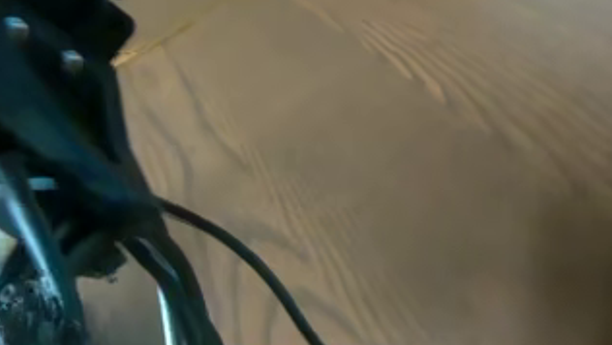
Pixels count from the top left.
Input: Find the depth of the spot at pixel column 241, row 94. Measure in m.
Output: Approx. 0.752 metres
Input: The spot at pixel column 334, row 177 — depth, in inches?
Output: Approx. 22.4 inches
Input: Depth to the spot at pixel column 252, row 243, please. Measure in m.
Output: Approx. 0.555 metres
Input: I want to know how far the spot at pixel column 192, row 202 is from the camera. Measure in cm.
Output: Approx. 63.8 centimetres
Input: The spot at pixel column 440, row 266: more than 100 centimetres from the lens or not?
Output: No
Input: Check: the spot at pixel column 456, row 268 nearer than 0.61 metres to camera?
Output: Yes
